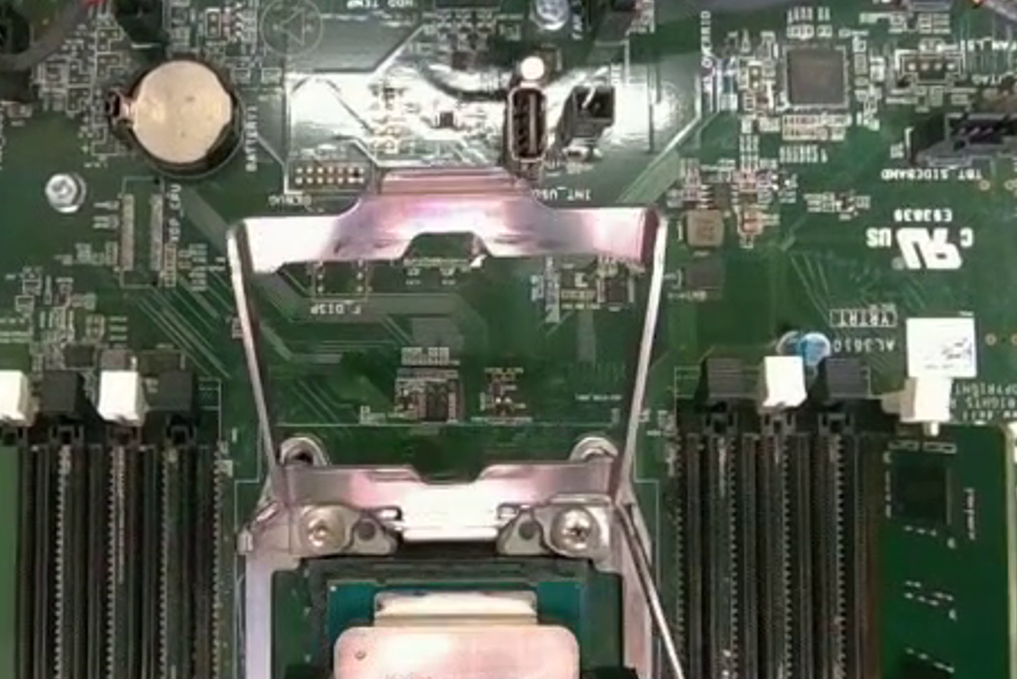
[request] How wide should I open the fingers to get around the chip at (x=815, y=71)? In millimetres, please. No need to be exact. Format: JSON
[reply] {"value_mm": 12}
